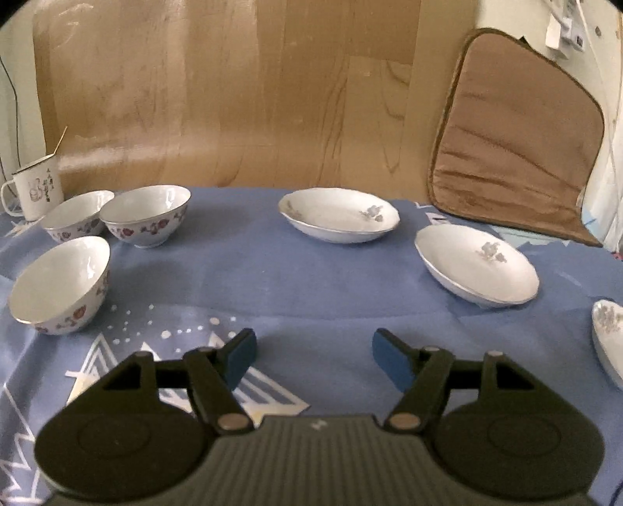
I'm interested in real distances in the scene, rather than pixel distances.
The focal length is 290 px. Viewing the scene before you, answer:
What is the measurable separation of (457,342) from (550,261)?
8.07 inches

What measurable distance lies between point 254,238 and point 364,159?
0.772 feet

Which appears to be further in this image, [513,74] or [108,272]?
[513,74]

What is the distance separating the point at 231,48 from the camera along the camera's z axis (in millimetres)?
309

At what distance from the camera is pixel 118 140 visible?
0.373 metres

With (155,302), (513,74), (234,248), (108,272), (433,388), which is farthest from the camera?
(513,74)

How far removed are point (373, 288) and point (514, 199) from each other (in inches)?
14.45

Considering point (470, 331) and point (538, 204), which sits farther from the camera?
point (538, 204)

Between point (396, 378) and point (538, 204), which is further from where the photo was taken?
point (538, 204)

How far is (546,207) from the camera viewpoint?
0.400 metres

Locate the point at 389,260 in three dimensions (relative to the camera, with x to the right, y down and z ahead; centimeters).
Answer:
(6.0, -0.5, 24.2)

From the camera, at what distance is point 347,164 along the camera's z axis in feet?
1.329

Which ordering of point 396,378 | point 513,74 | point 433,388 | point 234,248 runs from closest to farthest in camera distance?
point 433,388
point 396,378
point 234,248
point 513,74

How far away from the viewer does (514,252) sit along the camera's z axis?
237 mm

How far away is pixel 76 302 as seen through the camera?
12.5cm

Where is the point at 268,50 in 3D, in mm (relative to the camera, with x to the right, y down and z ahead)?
(-70, -300, 314)

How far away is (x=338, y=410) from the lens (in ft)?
0.435

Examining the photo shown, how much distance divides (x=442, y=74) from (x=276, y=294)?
38.7 cm

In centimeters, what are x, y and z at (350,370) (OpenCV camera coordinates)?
(1.7, 5.7, 15.2)

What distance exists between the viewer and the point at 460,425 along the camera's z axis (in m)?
0.053

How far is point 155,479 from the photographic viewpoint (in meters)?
0.036

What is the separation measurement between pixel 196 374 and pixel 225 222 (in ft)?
0.722

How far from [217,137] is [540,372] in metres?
0.469
